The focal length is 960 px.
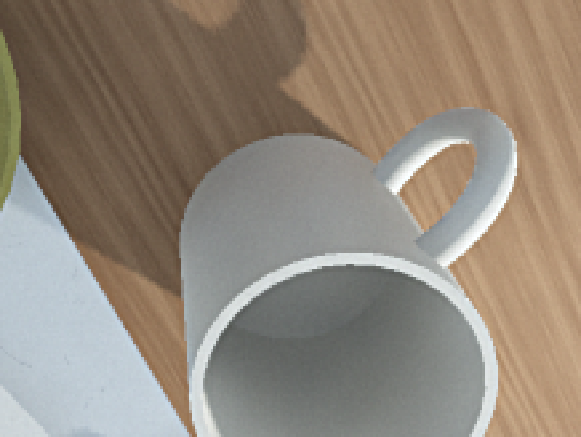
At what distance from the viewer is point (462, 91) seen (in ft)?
1.045

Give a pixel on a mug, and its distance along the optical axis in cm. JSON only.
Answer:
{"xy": [345, 342], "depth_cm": 33.2}

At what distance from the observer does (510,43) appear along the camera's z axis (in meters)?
0.314

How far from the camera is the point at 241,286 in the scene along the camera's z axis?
0.768ft

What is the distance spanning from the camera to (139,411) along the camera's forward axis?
0.349m

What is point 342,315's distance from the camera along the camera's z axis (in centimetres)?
34.0

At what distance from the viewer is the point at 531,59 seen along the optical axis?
1.041 ft

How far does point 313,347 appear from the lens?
0.335 meters

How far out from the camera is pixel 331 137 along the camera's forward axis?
318 mm
